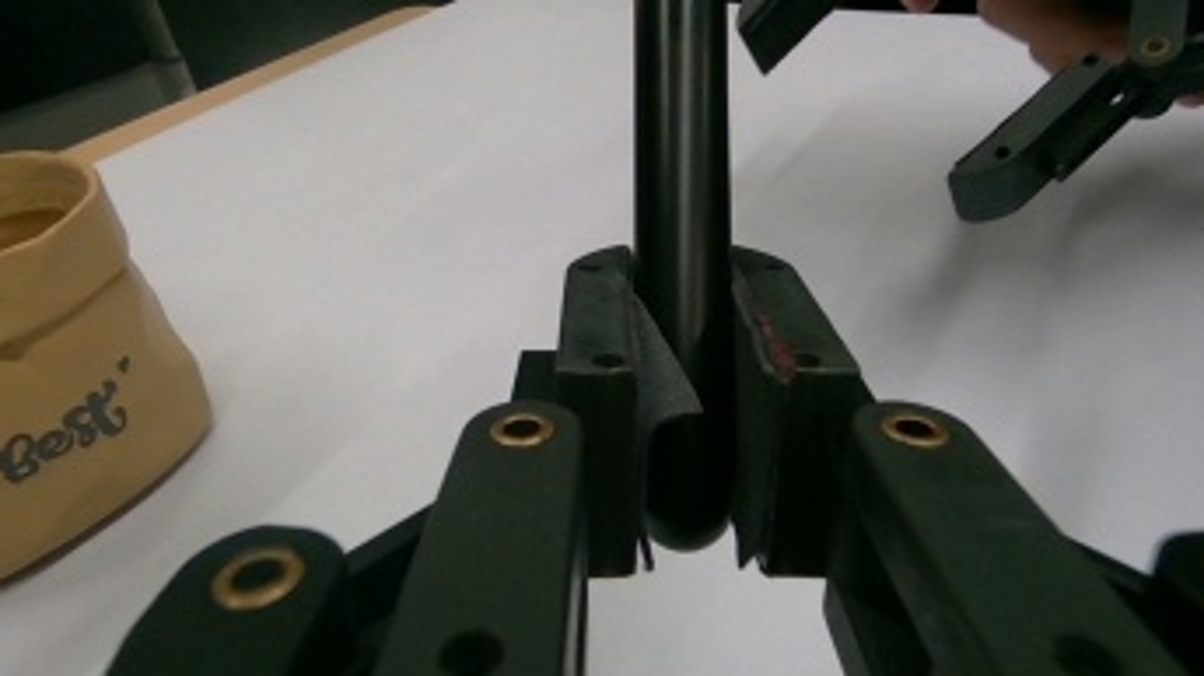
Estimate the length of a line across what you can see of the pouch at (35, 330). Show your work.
Physical size ≈ 10.3 cm
Opposite edges: (35, 152), (35, 565)
Apparent size = 565 - 152 = 413 px
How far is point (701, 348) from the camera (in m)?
0.085
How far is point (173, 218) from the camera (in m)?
0.331
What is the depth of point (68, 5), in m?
1.459
